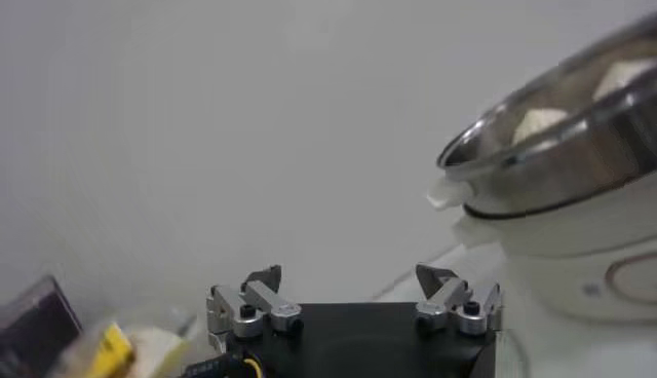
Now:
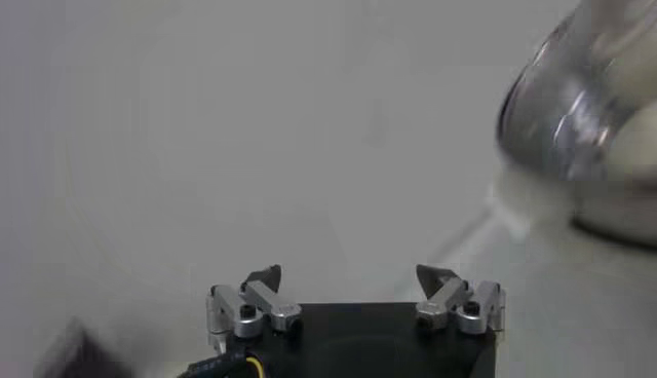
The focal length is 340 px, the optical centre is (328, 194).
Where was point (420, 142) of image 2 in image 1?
[391, 177]
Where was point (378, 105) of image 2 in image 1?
[365, 141]
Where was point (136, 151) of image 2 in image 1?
[167, 127]
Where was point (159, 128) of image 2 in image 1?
[193, 115]
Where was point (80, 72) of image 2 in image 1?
[150, 58]
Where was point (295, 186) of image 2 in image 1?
[285, 188]
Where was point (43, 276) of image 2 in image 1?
[38, 215]
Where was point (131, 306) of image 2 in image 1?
[106, 263]
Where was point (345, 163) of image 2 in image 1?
[330, 180]
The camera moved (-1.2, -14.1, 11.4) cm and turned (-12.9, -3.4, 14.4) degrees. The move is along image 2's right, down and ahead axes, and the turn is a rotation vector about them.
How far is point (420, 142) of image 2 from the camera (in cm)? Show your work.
Match in image 1: (391, 177)
Lens distortion: small
With the camera's turn undone = (391, 177) rotated by (12.9, 3.4, -14.4) degrees = (399, 79)
Parallax in y = 79 - 142 = -63 px
Pixels from centre = 79 - 194 = -115 px
Depth = (focal length × move down - pixels from centre × move ahead) / parallax = (340 × (-14.1) - (-115) × 11.4) / (-63) = (-4794 - (-1311)) / (-63) = -3483 / (-63) = 55.3 cm
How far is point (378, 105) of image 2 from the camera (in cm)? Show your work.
Match in image 1: (365, 141)
Lens distortion: small
With the camera's turn undone = (365, 141) rotated by (12.9, 3.4, -14.4) degrees = (363, 47)
Parallax in y = 47 - 105 = -58 px
Pixels from centre = 47 - 194 = -147 px
Depth = (focal length × move down - pixels from centre × move ahead) / parallax = (340 × (-14.1) - (-147) × 11.4) / (-58) = (-4794 - (-1675.8)) / (-58) = -3118.2 / (-58) = 53.8 cm
